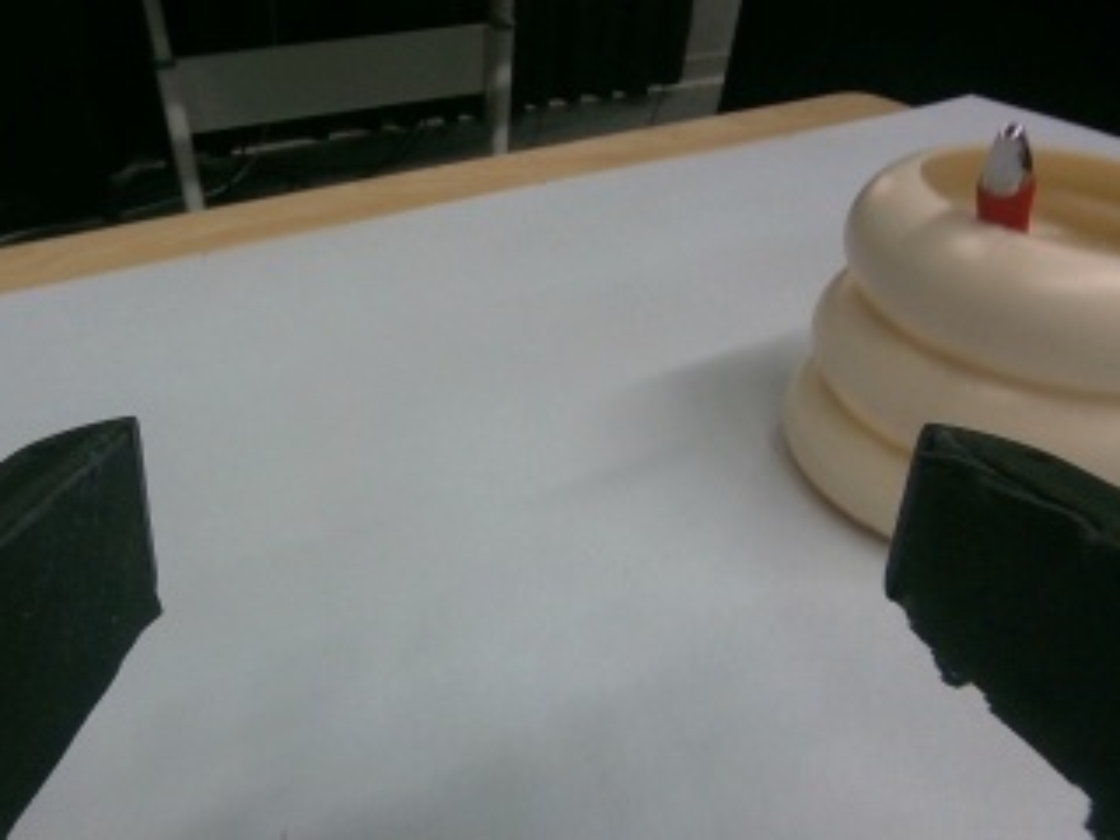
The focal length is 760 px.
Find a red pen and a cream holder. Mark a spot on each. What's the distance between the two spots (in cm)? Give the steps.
Red pen: pixel (1006, 180), depth ≈ 17.8 cm
Cream holder: pixel (1002, 330), depth ≈ 18.4 cm
Difference across the image ≈ 3.5 cm
Depth difference = 18.4 − 17.8 = 0.6 cm
Total distance = √(difference across the image² + depth difference²) = √(3.5² + 0.6²) = 3.6 cm
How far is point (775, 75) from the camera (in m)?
1.36
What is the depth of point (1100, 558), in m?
0.06
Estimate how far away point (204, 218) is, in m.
0.46
